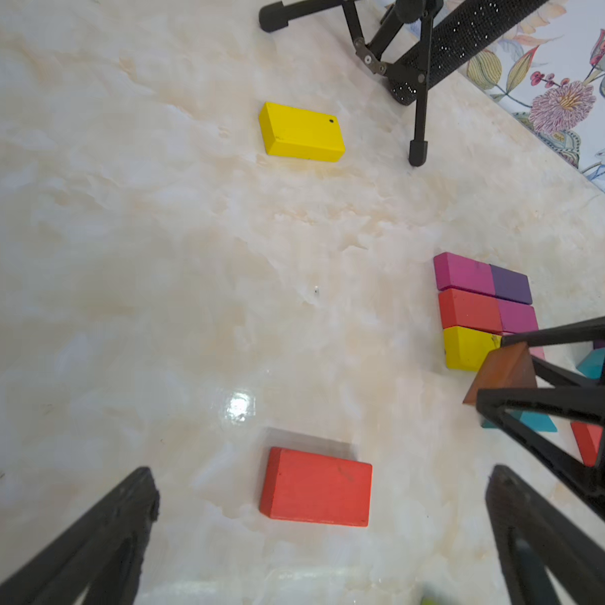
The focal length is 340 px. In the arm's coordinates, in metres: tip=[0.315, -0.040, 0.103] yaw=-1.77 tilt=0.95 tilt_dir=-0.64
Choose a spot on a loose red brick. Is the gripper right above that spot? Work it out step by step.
Loose red brick: pixel (315, 486)
Spot straight below the gripper: (229, 463)
Gap right in the picture ≈ 0.042 m
Gap up in the picture ≈ -0.012 m
Picture right, in the arm's axes = (cos(yaw), sin(yaw)) = (cos(-1.77), sin(-1.77)) = (-0.198, -0.980)
Picture up, in the arm's axes = (-sin(yaw), cos(yaw)) = (0.980, -0.198)
Move = gap right × picture right + gap up × picture up = 0.042 × (-0.198, -0.980) + (-0.012) × (0.980, -0.198) = (-0.020, -0.039) m
Goal = tip + move = (0.315, -0.040) + (-0.020, -0.039) = (0.295, -0.079) m
Distance to move = √((-0.020)² + (-0.039)²) = 0.044 m
Lined up (within 0.02 m)? 0.044 ≥ 0.02, so no
